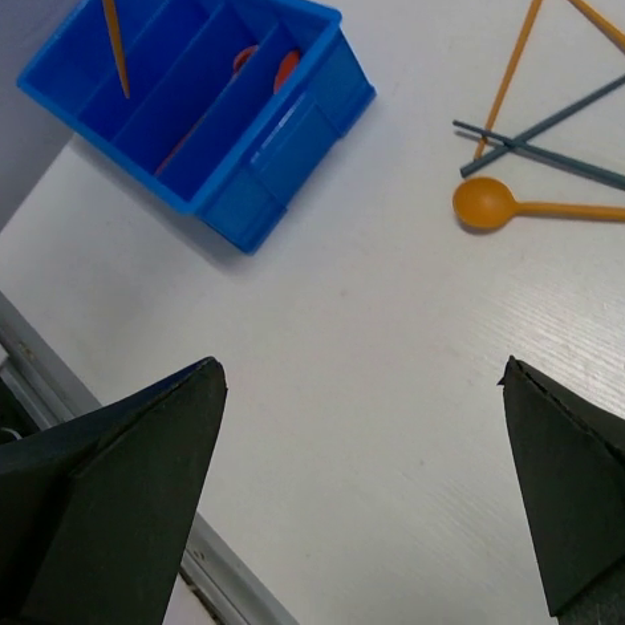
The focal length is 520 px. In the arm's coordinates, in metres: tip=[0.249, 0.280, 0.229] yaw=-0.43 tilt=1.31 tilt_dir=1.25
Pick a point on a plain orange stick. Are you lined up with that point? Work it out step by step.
Plain orange stick: at (527, 27)
Spot straight below the gripper: (494, 461)
Offset right in the picture: about 0.057 m
Offset up in the picture: about 0.346 m
Picture right, in the arm's axes = (cos(yaw), sin(yaw)) = (cos(-0.43), sin(-0.43)) = (0.909, -0.417)
Picture up, in the arm's axes = (-sin(yaw), cos(yaw)) = (0.417, 0.909)
Move = offset right * picture right + offset up * picture up = 0.057 * (0.909, -0.417) + 0.346 * (0.417, 0.909) = (0.196, 0.291) m
Target = tip + move = (0.249, 0.280) + (0.196, 0.291) = (0.445, 0.571) m
Distance to move = sqrt(0.196^2 + 0.291^2) = 0.351 m
Lined up (within 0.02 m)? 0.351 >= 0.02, so no
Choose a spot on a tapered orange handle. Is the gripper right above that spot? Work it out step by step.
Tapered orange handle: at (599, 20)
Spot straight below the gripper: (494, 461)
Offset right in the picture: about 0.110 m
Offset up in the picture: about 0.330 m
Picture right, in the arm's axes = (cos(yaw), sin(yaw)) = (cos(-0.43), sin(-0.43)) = (0.909, -0.417)
Picture up, in the arm's axes = (-sin(yaw), cos(yaw)) = (0.417, 0.909)
Move = offset right * picture right + offset up * picture up = 0.110 * (0.909, -0.417) + 0.330 * (0.417, 0.909) = (0.238, 0.254) m
Target = tip + move = (0.249, 0.280) + (0.238, 0.254) = (0.487, 0.534) m
Distance to move = sqrt(0.238^2 + 0.254^2) = 0.348 m
Lined up (within 0.02 m)? 0.348 >= 0.02, so no
